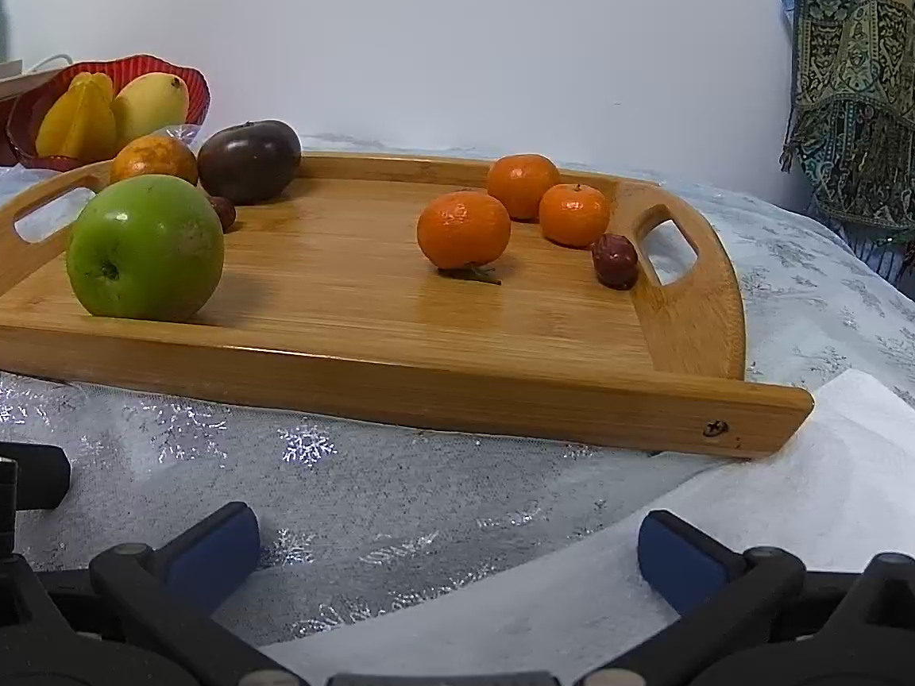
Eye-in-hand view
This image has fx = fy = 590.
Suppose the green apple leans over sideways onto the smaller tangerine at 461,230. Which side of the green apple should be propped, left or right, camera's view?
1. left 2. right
2
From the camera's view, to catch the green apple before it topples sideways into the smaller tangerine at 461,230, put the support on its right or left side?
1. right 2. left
1
